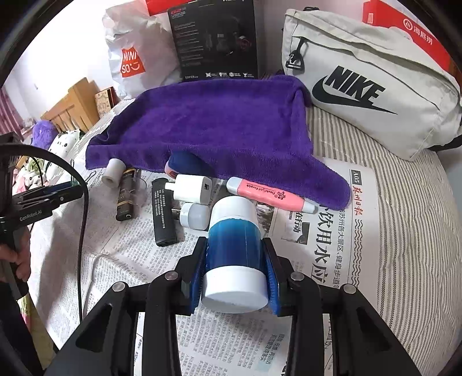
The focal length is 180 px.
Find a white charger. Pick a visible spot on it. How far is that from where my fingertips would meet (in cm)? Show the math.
Where the fingertips would meet: pixel (236, 245), depth: about 12.9 cm
White charger: pixel (191, 188), depth: about 15.6 cm
Ahead = object depth - fingertip depth = 15.6 - 12.9 = 2.7 cm
Right of the fingertips: about -4.0 cm
Down from the fingertips: about -4.4 cm
Distance = sqrt(ahead^2 + right^2 + down^2) = sqrt(2.7^2 + (-4.0)^2 + (-4.4)^2) = 6.5 cm
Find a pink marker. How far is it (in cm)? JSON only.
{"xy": [266, 195], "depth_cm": 16.4}
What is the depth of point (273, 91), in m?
0.268
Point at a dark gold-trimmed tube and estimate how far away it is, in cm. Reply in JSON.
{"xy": [125, 195], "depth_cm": 18.2}
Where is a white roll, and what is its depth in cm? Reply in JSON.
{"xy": [113, 171], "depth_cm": 19.3}
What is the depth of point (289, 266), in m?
0.083
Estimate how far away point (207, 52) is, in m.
0.318
